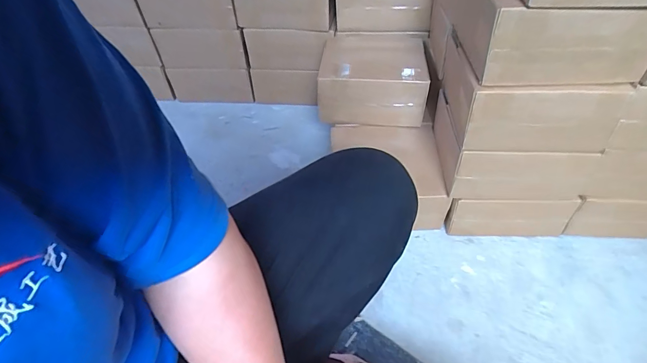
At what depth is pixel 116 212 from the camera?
23.1cm

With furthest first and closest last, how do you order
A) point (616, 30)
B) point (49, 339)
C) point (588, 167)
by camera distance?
point (588, 167) > point (616, 30) > point (49, 339)

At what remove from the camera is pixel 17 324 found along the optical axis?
0.182 m

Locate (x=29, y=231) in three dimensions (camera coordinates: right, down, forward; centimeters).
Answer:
(-13.8, 2.4, 18.7)

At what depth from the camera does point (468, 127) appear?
646 millimetres

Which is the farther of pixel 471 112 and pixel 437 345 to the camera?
pixel 437 345

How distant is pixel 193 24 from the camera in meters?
1.106

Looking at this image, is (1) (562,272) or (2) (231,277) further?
(1) (562,272)

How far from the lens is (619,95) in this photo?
1.895ft

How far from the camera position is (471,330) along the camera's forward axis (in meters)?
0.711

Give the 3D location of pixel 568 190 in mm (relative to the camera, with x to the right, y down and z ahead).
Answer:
(492, 18, 732)

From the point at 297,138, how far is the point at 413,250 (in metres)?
0.478

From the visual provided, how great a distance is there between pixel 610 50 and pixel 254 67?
3.005 feet

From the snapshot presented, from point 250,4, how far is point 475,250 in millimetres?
859

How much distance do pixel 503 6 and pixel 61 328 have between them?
1.955 feet

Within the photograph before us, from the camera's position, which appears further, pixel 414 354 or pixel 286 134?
pixel 286 134

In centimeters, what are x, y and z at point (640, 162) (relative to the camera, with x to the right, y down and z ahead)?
(58.6, -3.6, 66.7)

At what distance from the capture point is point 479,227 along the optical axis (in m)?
0.833

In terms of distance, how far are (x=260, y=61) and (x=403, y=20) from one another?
1.435 ft

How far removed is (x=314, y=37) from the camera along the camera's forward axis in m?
1.041

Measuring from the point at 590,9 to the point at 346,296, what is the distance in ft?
1.597

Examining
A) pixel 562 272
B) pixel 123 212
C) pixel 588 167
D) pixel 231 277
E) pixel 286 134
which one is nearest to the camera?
pixel 123 212

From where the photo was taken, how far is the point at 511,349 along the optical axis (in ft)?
2.246
